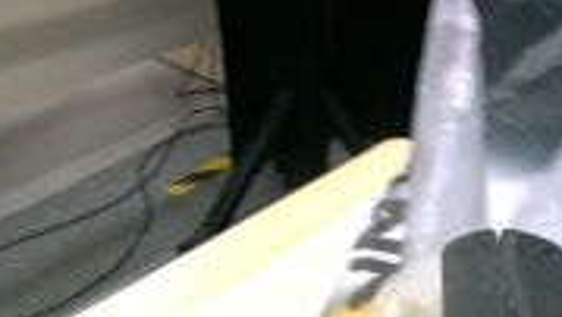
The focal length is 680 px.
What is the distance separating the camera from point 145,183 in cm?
187.1

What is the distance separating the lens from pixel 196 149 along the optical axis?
6.644 ft

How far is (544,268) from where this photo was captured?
9.4 cm

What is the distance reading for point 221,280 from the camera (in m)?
0.489

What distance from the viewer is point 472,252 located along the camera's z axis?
10.8 centimetres

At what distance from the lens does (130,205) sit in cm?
179.0

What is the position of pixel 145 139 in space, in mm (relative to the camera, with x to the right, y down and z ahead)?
(-365, -46, 2065)

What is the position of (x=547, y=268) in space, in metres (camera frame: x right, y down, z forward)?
(0.039, 0.016, 0.094)

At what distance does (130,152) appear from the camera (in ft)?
6.580

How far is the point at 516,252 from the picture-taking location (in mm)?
103

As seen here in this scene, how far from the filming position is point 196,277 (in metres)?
0.492
